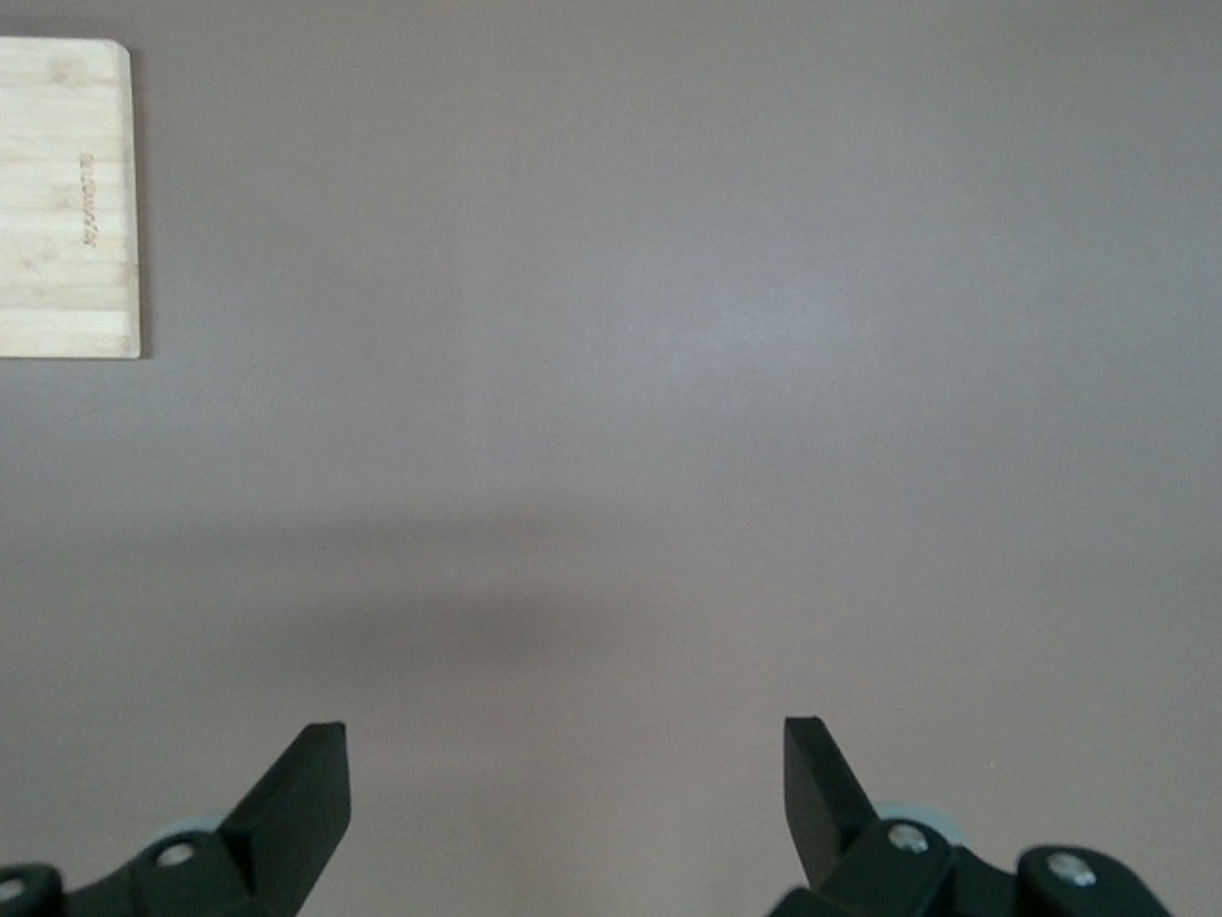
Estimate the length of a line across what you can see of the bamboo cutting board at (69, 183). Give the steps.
Physical span ~ 24.1 cm
Endpoints: (69, 41), (69, 356)
Span in pixels = 356 - 41 = 315 px
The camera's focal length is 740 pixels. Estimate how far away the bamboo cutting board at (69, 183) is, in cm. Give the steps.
Depth = focal length * physical span / span in pixels = 740 * 24.1 / 315 = 56.6 cm
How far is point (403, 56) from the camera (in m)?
0.577
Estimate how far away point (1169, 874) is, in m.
0.628
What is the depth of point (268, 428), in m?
0.598
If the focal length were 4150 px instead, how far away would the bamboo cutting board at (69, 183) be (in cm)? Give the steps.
Depth = focal length * physical span / span in pixels = 4150 * 24.1 / 315 = 317.5 cm
